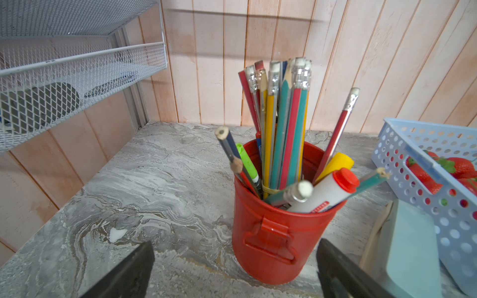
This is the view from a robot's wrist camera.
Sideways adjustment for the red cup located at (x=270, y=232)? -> Right by 26 millimetres
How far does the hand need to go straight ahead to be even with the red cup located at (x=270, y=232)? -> 20 millimetres
